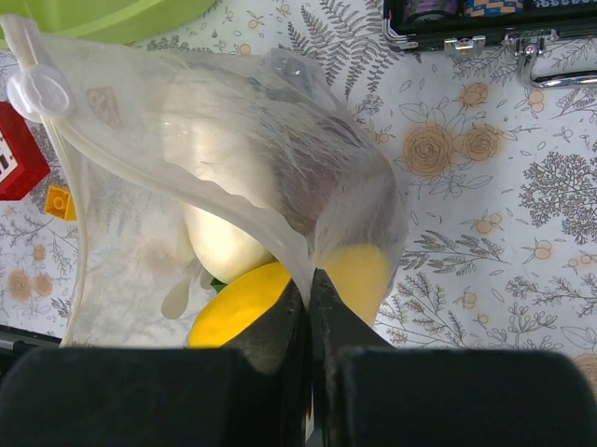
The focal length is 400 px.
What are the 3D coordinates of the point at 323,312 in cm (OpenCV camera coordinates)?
(0.6, 2.2, 10.1)

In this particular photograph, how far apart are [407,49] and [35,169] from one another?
1.361 feet

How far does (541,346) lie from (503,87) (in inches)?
8.20

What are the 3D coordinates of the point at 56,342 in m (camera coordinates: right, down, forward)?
(-0.292, 0.144, 0.491)

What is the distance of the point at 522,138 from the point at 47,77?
312 millimetres

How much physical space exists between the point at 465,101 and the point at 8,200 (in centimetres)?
50.7

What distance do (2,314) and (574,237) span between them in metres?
0.636

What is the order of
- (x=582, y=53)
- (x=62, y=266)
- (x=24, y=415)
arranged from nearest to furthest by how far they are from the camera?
(x=24, y=415) < (x=582, y=53) < (x=62, y=266)

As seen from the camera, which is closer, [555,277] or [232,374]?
[232,374]

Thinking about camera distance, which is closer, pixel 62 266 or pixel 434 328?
pixel 434 328

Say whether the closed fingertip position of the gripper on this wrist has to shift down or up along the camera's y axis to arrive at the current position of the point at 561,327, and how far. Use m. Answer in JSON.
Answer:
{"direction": "down", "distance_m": 0.062}

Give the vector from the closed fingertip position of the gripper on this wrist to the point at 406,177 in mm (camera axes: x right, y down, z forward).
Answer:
(87, -59, 190)

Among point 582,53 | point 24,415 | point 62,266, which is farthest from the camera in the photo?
point 62,266

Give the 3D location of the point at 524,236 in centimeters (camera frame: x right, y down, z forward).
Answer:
(17.9, 1.0, 31.1)

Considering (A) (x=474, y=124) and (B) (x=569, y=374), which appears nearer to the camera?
(B) (x=569, y=374)

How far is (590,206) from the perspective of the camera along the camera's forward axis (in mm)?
294

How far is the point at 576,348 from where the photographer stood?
30.2cm

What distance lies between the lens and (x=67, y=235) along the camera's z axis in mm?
473

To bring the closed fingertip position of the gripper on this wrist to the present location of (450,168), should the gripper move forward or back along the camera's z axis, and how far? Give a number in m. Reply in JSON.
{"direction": "forward", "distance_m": 0.178}

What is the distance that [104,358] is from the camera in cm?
3.5

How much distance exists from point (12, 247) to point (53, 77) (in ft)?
1.576

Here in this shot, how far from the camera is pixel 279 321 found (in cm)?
9.5

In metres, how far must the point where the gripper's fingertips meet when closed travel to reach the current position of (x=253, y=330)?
0.060

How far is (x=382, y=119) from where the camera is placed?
0.344 metres

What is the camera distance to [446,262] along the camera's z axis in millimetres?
332

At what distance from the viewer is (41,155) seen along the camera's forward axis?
0.476 metres

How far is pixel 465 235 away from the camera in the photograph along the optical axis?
32.6 cm
